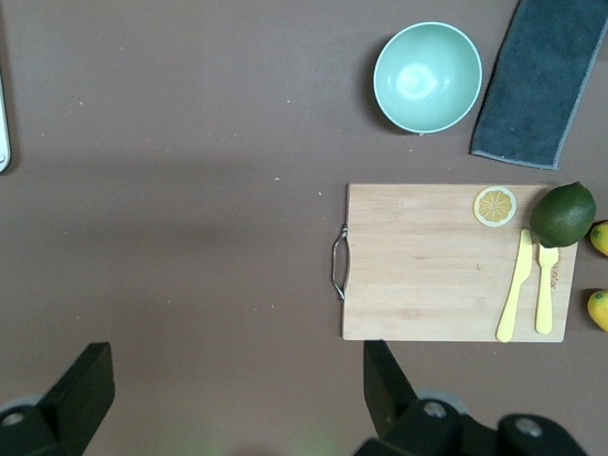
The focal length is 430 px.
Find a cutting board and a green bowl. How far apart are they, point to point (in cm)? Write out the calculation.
Cutting board: at (430, 271), depth ≈ 61.2 cm
Green bowl: at (427, 75), depth ≈ 56.2 cm
Difference in the image plane ≈ 26.8 cm
Depth difference = 61.2 - 56.2 = 5.0 cm
Straight-line distance = sqrt(difference in the image plane^2 + depth difference^2) = sqrt(26.8^2 + 5.0^2) = 27.3 cm
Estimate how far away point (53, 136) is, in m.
0.599
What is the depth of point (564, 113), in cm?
57.4
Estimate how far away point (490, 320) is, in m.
0.625
